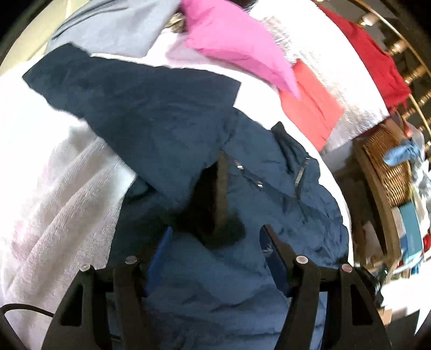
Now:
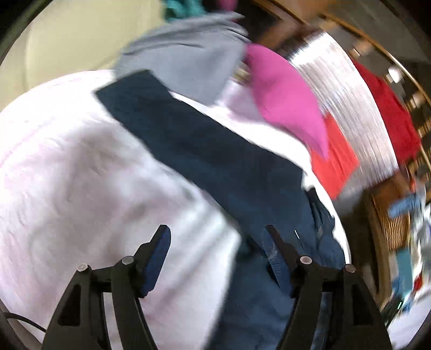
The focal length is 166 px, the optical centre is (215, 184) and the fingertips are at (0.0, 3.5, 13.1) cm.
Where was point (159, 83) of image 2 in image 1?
[79, 50]
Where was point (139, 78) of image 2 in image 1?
[59, 51]
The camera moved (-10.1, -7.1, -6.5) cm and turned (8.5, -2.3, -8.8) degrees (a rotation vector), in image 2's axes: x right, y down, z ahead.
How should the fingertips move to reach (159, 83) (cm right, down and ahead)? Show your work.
Match in image 1: (79, 50)
Lens distortion: too large to triangulate
Depth by eye ≈ 24.1 cm
Right of the camera ≈ -9.9 cm
Down from the camera ≈ -18.0 cm
Offset = (right, down, depth) - fingertips = (-9.9, -18.0, 24.1) - (0.0, 3.5, 13.1) = (-9.9, -21.5, 11.0) cm
Between the fingers? no
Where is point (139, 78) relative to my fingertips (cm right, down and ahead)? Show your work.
Match in image 1: (59, 51)
Lens distortion: too large to triangulate
Depth by eye ≈ 21.7 cm
Right of the camera ≈ -12.8 cm
Down from the camera ≈ -18.0 cm
Offset = (right, down, depth) - fingertips = (-12.8, -18.0, 21.7) - (0.0, 3.5, 13.1) = (-12.8, -21.5, 8.6) cm
Between the fingers? no
